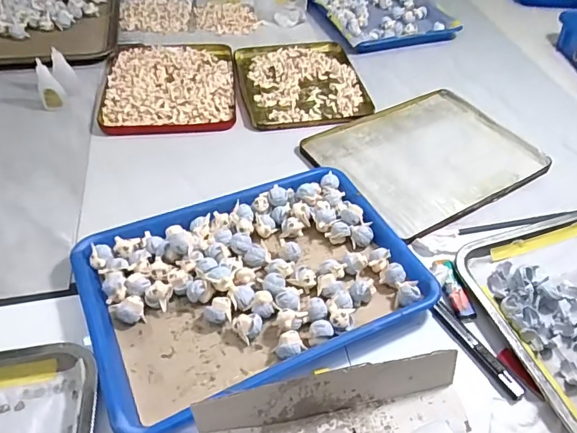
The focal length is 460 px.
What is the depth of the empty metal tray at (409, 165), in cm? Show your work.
Edge pixels: (299, 144), (551, 161)
Real size ≈ 37.2 cm
Apparent size = sqrt((551 - 299)^2 + (161 - 144)^2) = 253 px
Distance = focal length * real size / apparent size = 460 * 37.2 / 253 = 67.6 cm
